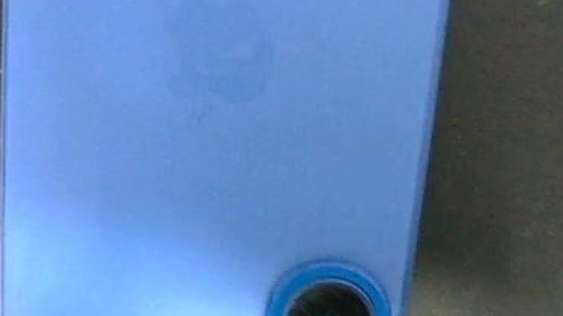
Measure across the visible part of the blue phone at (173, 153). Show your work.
Real size ≈ 6.9 cm
Opposite edges: (3, 151), (426, 157)
Size in pixels = √((426 - 3)² + (157 - 151)²) = 423 px
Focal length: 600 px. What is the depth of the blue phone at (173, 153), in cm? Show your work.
Distance from the camera = focal length × real size / size in pixels = 600 × 6.9 / 423 = 9.8 cm
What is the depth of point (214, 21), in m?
0.09
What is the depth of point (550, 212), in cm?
10.4
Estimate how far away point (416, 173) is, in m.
0.10
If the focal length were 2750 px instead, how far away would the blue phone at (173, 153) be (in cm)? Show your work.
Distance from the camera = focal length × real size / size in pixels = 2750 × 6.9 / 423 = 44.9 cm
